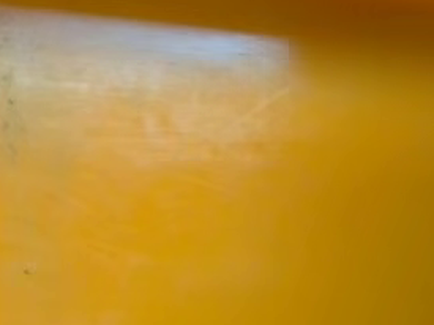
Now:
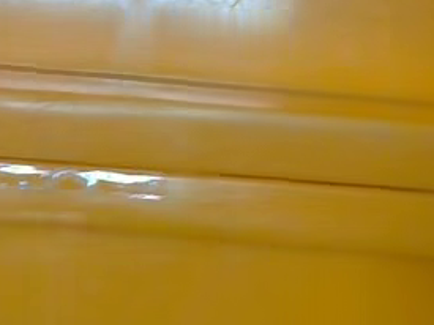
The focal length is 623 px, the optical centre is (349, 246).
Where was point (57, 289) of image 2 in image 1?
[286, 225]
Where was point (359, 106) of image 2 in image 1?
out of view
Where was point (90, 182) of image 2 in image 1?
out of view
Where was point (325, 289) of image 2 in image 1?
out of view
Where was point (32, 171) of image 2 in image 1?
out of view
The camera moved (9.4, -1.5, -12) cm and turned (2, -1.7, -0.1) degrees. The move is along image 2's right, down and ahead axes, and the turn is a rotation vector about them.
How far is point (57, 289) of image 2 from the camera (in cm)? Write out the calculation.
In image 1: (286, 225)
Lens distortion: small
With the camera's turn undone = (286, 225) rotated by (-2, 1.7, 0.1) degrees = (305, 247)
Shift in x = 305 − 57 = 248 px
Pixels from centre = 305 − 349 = -44 px
Depth = (focal length × move right − pixels from centre × move ahead) / shift = (623 × 9.4 − (-44) × (-12)) / 248 = (5856.2 − 528) / 248 = 5328.2 / 248 = 21.5 cm
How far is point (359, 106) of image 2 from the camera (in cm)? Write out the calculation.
In image 1: out of view, so can't triangulate
Depth ≈ 19.7 cm
